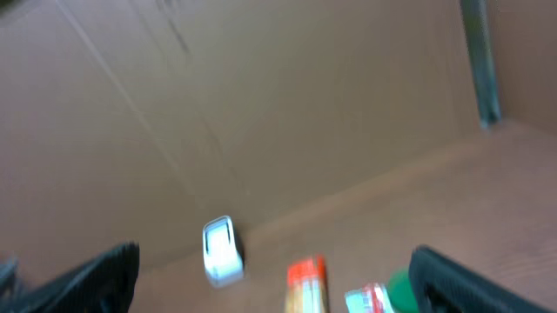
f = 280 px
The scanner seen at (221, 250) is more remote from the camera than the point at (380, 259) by 155 millimetres.
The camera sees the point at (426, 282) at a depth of 84 millimetres.
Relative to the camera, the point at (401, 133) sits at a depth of 750 millimetres.
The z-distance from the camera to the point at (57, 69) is 661 millimetres.
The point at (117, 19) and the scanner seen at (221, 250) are 591 millimetres apart.
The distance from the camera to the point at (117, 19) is 624 millimetres.
